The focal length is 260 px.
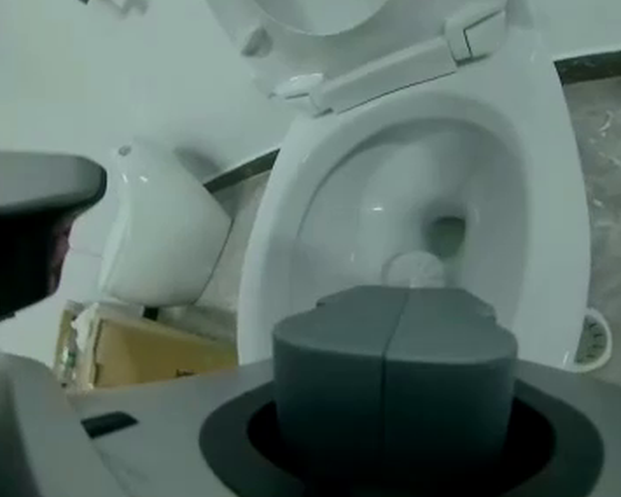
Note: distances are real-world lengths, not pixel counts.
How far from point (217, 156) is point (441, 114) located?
1.26 meters

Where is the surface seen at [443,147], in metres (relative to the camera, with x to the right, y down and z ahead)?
(0.183, -0.144, 0.324)

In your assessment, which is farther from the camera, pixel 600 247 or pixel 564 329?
pixel 600 247

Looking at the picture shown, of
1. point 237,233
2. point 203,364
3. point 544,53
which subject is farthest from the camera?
point 237,233

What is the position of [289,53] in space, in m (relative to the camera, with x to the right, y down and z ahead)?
(-0.045, -0.252, 0.307)

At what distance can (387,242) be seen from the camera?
0.42 meters

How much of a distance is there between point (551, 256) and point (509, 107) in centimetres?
14.5

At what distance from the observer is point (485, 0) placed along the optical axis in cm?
15.2

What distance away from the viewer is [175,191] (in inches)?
43.10

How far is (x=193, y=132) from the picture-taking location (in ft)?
3.83

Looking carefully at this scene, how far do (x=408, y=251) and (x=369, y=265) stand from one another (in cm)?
7.4

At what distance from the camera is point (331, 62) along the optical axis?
0.29 m

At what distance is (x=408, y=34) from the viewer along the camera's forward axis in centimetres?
22.1

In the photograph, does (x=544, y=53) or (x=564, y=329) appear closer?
(x=564, y=329)

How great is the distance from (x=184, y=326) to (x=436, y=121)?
55.80 inches

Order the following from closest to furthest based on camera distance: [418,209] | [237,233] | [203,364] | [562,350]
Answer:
[562,350]
[418,209]
[203,364]
[237,233]

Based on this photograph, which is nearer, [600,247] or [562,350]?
[562,350]

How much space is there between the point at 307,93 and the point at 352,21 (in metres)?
0.11

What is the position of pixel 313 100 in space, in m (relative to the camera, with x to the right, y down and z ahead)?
(-0.005, -0.199, 0.335)

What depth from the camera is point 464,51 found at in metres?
0.20

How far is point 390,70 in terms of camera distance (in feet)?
0.83

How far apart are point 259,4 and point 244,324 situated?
0.37 meters

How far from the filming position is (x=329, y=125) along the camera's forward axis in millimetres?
340
